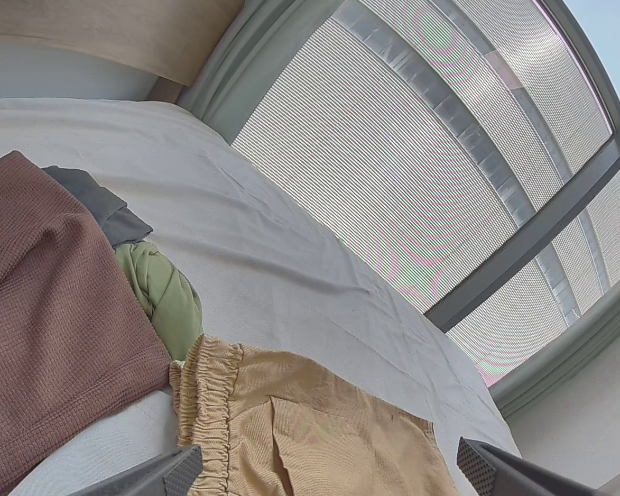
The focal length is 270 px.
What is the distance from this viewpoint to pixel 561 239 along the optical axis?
3.786 feet

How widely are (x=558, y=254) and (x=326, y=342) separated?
1539mm

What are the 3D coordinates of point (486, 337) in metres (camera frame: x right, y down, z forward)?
(1.037, 0.480, 1.357)

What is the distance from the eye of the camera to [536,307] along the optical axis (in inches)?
50.39

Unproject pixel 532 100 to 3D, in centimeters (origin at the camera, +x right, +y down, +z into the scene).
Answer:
(100.1, -74.9, 100.9)

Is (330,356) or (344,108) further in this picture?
(344,108)

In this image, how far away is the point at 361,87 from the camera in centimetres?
106.0

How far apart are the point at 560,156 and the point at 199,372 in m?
1.749

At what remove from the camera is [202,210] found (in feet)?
1.578

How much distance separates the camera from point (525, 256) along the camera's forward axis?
1167 mm

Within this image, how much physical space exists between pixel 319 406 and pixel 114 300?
21.3 cm

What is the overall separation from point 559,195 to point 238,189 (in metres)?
1.559

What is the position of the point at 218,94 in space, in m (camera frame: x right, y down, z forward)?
(-0.340, -0.581, 0.973)

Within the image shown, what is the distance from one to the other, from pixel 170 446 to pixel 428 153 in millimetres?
1291

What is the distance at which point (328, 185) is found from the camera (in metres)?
1.192

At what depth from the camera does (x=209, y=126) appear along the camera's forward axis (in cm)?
102.0

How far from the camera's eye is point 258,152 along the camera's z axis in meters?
1.145

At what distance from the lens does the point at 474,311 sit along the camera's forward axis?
1.311 meters

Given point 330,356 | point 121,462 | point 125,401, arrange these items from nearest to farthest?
point 121,462, point 125,401, point 330,356

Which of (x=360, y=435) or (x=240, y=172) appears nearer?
(x=360, y=435)

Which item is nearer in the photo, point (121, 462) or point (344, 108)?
point (121, 462)

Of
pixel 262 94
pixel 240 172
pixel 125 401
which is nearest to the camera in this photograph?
pixel 125 401

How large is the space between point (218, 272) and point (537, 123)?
153.1 centimetres
